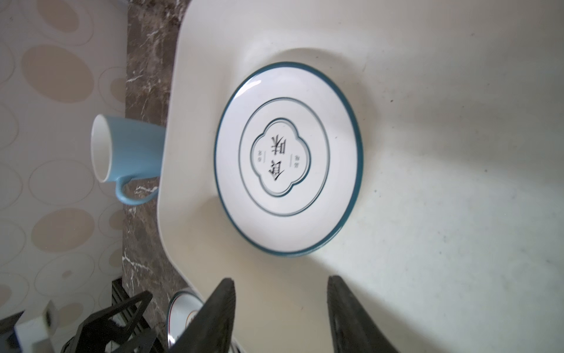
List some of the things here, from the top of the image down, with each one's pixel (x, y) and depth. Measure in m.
light blue mug: [123, 151], 0.248 m
white plate: [288, 156], 0.202 m
white basin: [452, 239], 0.138 m
white plate: [184, 306], 0.318 m

